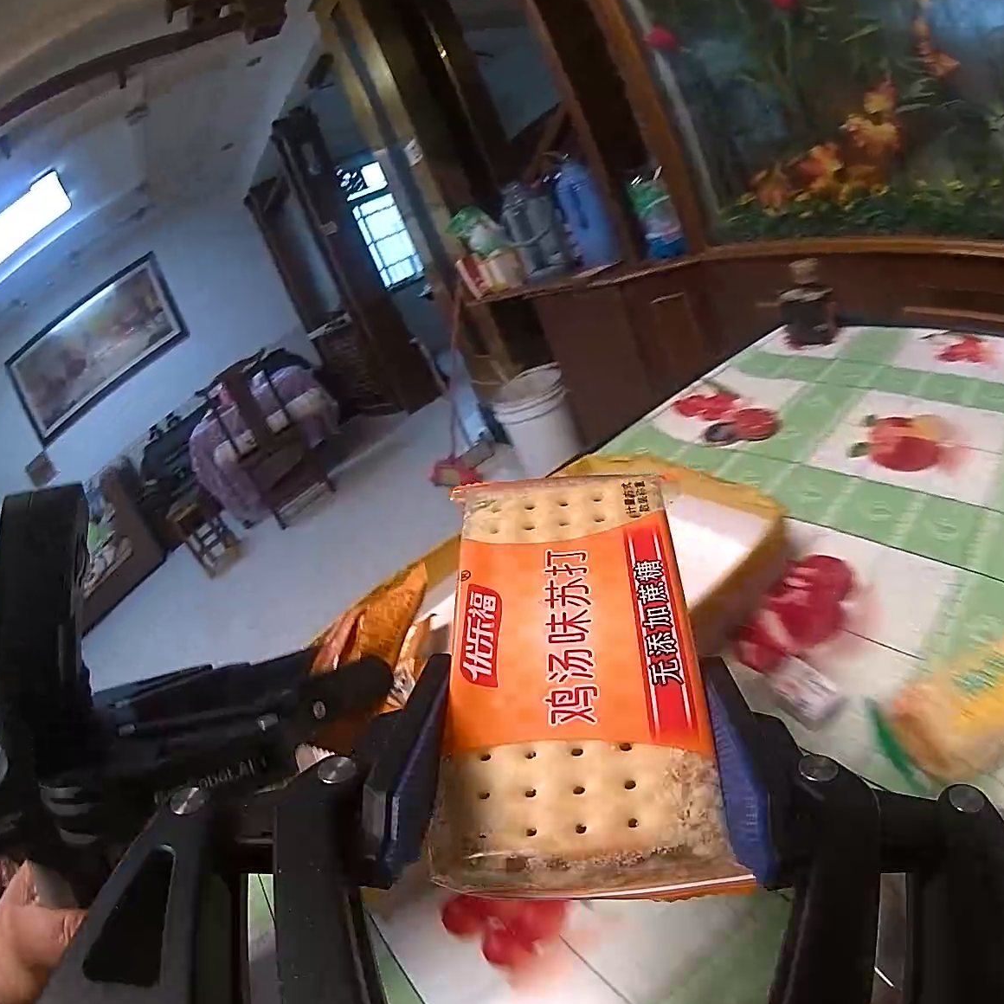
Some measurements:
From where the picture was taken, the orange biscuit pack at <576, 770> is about 9.3 cm away.
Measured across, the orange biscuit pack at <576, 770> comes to 5.1 cm.
